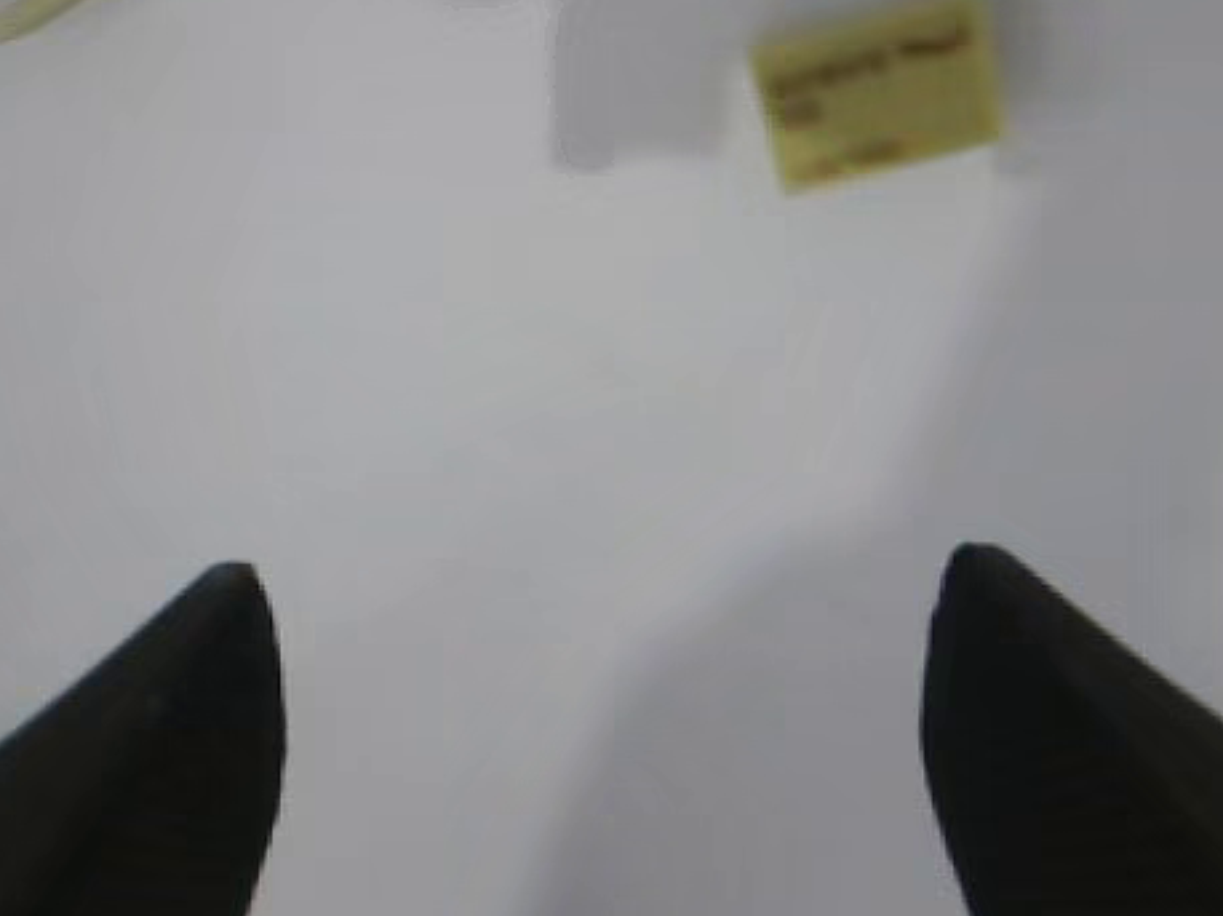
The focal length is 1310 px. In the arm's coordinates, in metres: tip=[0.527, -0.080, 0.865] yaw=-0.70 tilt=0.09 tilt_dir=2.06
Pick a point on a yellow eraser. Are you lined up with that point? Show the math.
Yellow eraser: at (890, 89)
Where the gripper would land: (641, 331)
Gap right in the image ≈ 0.034 m
Gap up in the image ≈ 0.038 m
Image right, in the arm's axes = (cos(yaw), sin(yaw)) = (cos(-0.70), sin(-0.70)) = (0.765, -0.644)
Image up, in the arm's axes = (-sin(yaw), cos(yaw)) = (0.644, 0.765)
Move = gap right * image right + gap up * image up = 0.034 * (0.765, -0.644) + 0.038 * (0.644, 0.765) = (0.050, 0.007) m
Target = tip + move = (0.527, -0.080) + (0.050, 0.007) = (0.577, -0.073) m
Distance to move = sqrt(0.050^2 + 0.007^2) = 0.050 m
Lined up (within 0.02 m)? 0.050 >= 0.02, so no
